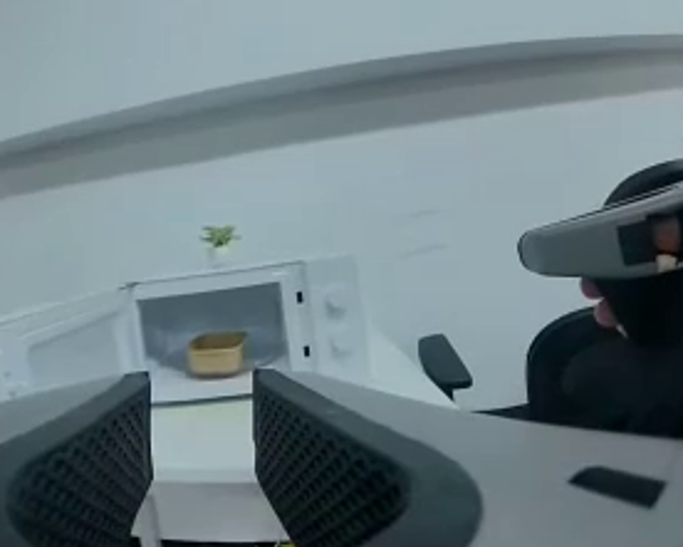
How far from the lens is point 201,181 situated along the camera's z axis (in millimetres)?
1019

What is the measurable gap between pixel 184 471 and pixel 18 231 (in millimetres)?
1036

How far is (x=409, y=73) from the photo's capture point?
1.067m

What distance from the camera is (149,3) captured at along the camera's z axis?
79.7 cm

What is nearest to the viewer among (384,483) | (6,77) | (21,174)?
(384,483)

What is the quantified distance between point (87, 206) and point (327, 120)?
804 millimetres

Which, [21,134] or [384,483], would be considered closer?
[384,483]

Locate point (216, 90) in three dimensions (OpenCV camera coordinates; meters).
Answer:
(-0.310, -0.484, 0.869)

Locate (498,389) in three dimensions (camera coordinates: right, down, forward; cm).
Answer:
(49.4, 36.3, 122.4)

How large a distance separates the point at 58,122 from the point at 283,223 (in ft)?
2.416

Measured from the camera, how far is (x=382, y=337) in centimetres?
105.7

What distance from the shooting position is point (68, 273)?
97.3 cm

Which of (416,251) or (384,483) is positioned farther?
(416,251)

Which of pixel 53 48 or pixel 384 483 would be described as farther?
pixel 53 48

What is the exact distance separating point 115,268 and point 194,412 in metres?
0.601

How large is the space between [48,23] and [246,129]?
75.8 cm

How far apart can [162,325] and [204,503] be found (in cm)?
51.1

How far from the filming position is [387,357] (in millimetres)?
888

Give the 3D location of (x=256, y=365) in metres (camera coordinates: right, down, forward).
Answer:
(-0.166, 0.192, 0.769)

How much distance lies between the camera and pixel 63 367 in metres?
0.395

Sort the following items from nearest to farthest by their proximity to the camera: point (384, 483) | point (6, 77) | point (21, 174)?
point (384, 483)
point (6, 77)
point (21, 174)

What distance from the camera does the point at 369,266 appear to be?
1.121 metres

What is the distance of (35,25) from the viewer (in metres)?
0.732
